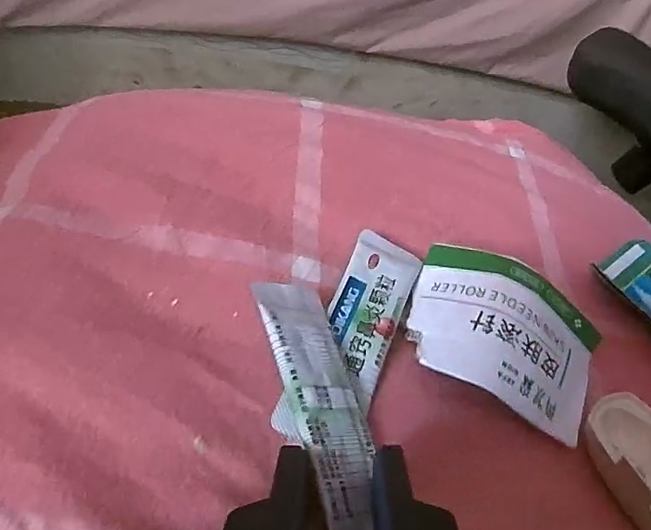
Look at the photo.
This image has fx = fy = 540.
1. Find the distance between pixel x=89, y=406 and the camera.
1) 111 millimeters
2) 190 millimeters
1
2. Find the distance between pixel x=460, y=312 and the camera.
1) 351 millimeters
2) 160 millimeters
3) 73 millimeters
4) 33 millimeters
2
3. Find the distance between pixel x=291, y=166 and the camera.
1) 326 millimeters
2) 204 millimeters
2
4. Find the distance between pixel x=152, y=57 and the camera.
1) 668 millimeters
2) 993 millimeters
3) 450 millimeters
2
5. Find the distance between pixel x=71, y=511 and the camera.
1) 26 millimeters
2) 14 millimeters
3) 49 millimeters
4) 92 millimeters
4
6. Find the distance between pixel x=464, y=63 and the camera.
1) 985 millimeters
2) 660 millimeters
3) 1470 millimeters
1
